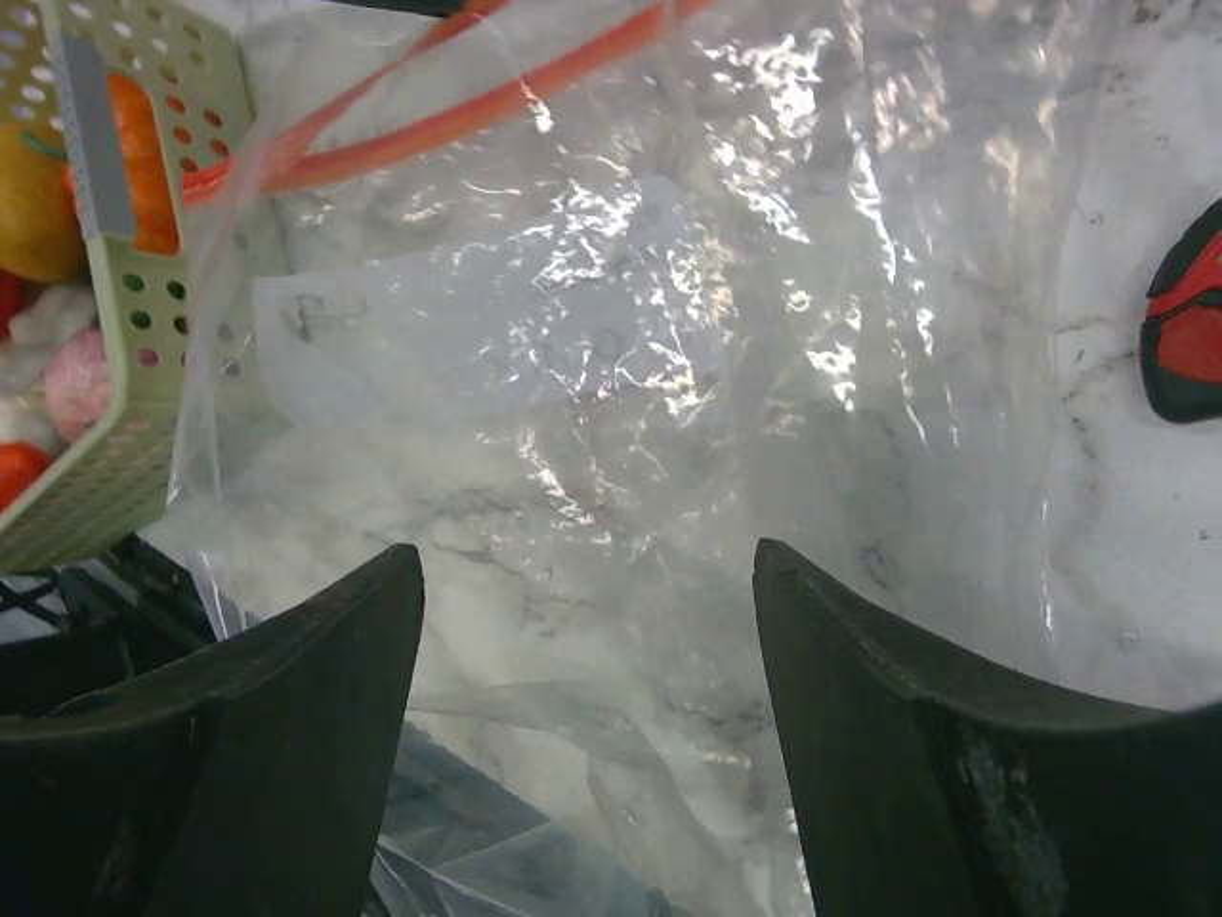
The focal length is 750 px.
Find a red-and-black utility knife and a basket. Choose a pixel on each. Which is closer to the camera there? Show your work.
Red-and-black utility knife: pixel (1180, 329), depth ≈ 14.3 cm
Basket: pixel (104, 488), depth ≈ 32.5 cm
Depths: 14.3 < 32.5
Closer: red-and-black utility knife
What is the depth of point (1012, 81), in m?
0.171
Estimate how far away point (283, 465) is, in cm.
34.3
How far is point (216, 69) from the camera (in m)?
0.333
